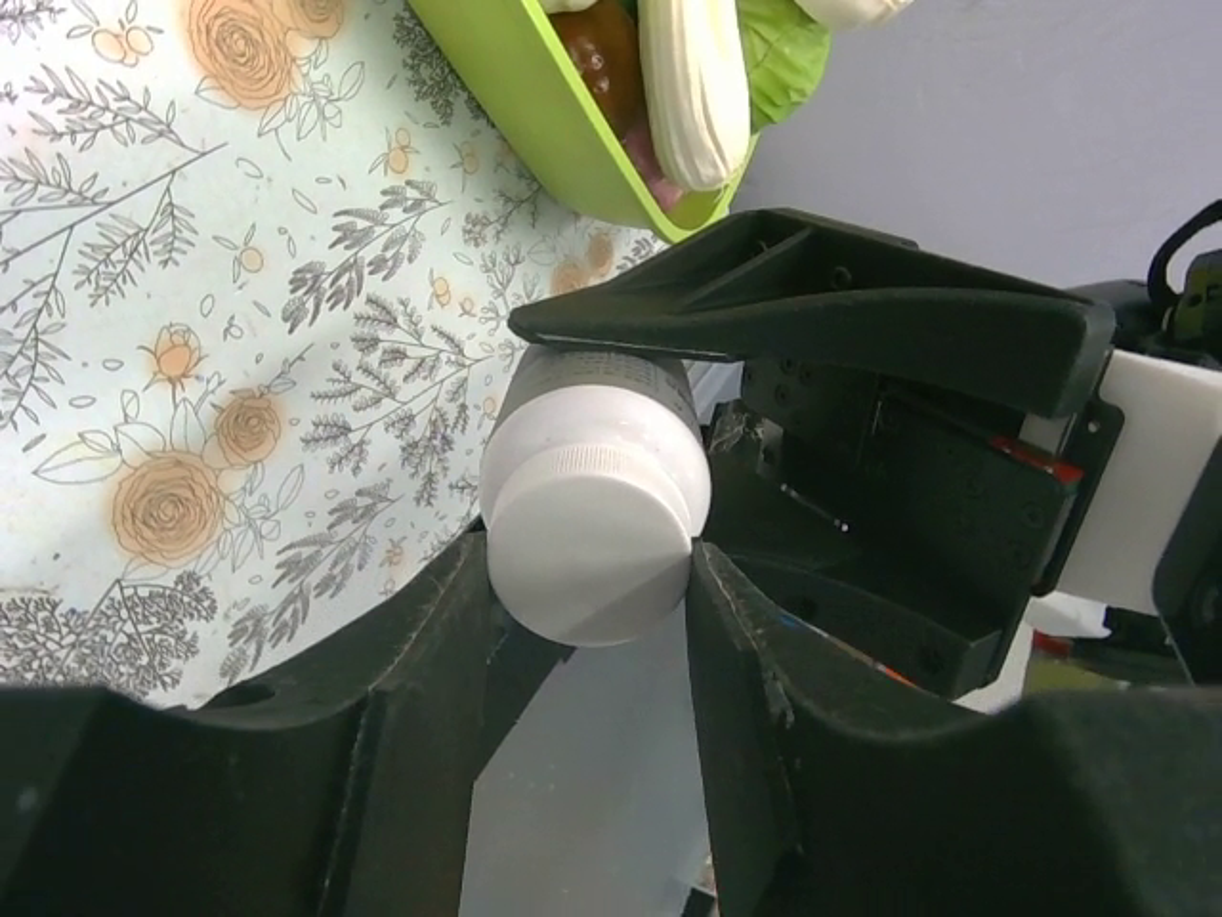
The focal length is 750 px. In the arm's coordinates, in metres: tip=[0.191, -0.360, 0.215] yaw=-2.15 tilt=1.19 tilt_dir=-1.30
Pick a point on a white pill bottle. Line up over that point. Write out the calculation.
White pill bottle: pixel (596, 467)
Going straight down, the gripper lands at: (589, 555)
Error right in the image ≈ -0.010 m
Error up in the image ≈ 0.019 m
Image right, in the arm's axes = (cos(yaw), sin(yaw)) = (cos(-2.15), sin(-2.15)) = (-0.547, -0.837)
Image up, in the arm's axes = (-sin(yaw), cos(yaw)) = (0.837, -0.547)
Move = error right × image right + error up × image up = -0.010 × (-0.547, -0.837) + 0.019 × (0.837, -0.547) = (0.021, -0.002) m
Target = tip + move = (0.191, -0.360) + (0.021, -0.002) = (0.212, -0.362) m
Distance to move = √(0.021² + (-0.002)²) = 0.021 m
Lined up before the move (within 0.02 m)? 0.021 ≥ 0.02, so no
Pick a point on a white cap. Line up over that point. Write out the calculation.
White cap: pixel (587, 520)
Going straight down, the gripper lands at: (589, 555)
Error right in the image ≈ -0.010 m
Error up in the image ≈ 0.009 m
Image right, in the arm's axes = (cos(yaw), sin(yaw)) = (cos(-2.15), sin(-2.15)) = (-0.547, -0.837)
Image up, in the arm's axes = (-sin(yaw), cos(yaw)) = (0.837, -0.547)
Move = error right × image right + error up × image up = -0.010 × (-0.547, -0.837) + 0.009 × (0.837, -0.547) = (0.013, 0.003) m
Target = tip + move = (0.191, -0.360) + (0.013, 0.003) = (0.204, -0.357) m
Distance to move = √(0.013² + 0.003²) = 0.013 m
Lined up before the move (within 0.02 m)? 0.013 < 0.02, so yes
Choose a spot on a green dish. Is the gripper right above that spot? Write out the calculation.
Green dish: pixel (503, 46)
Going straight down, the gripper lands at: (589, 555)
Error right in the image ≈ 0.131 m, ignoring height (the point only appears left of the landing spot because of the viewpoint)
Error up in the image ≈ 0.174 m
Image right, in the arm's axes = (cos(yaw), sin(yaw)) = (cos(-2.15), sin(-2.15)) = (-0.547, -0.837)
Image up, in the arm's axes = (-sin(yaw), cos(yaw)) = (0.837, -0.547)
Move = error right × image right + error up × image up = 0.131 × (-0.547, -0.837) + 0.174 × (0.837, -0.547) = (0.074, -0.205) m
Target = tip + move = (0.191, -0.360) + (0.074, -0.205) = (0.265, -0.565) m
Distance to move = √(0.074² + (-0.205)²) = 0.218 m
Lined up (within 0.02 m)? 0.218 ≥ 0.02, so no
